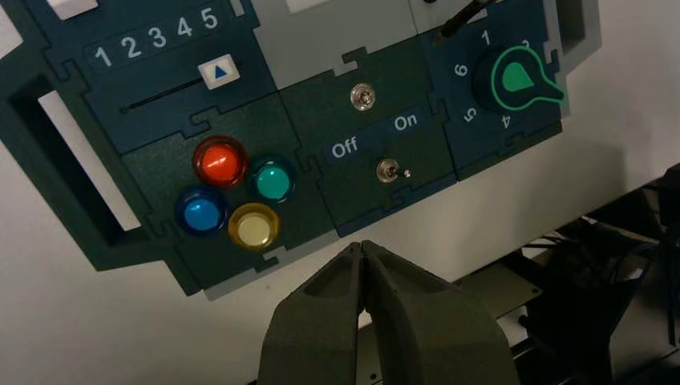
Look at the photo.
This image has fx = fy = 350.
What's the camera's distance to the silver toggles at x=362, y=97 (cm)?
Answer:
22.9 cm
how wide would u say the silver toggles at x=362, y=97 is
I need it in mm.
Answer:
17 mm
